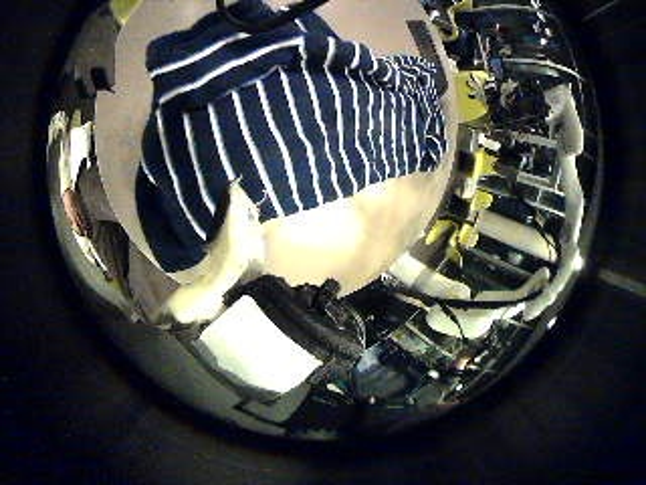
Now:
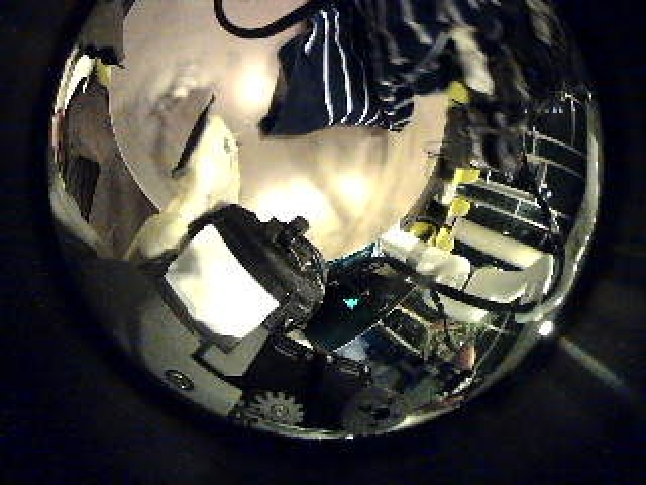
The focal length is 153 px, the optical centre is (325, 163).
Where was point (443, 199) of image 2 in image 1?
[464, 193]
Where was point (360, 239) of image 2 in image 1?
[360, 281]
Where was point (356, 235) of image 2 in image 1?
[355, 280]
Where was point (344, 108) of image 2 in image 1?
moved
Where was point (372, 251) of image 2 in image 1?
[380, 277]
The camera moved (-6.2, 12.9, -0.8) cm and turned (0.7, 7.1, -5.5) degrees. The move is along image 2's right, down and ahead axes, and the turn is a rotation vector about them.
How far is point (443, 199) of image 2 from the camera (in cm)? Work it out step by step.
Same point in image 1: (464, 193)
Lens distortion: too large to triangulate
Depth ≈ 304.7 cm
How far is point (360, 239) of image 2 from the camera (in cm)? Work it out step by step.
Same point in image 1: (360, 281)
Lens distortion: too large to triangulate
Depth ≈ 32.6 cm
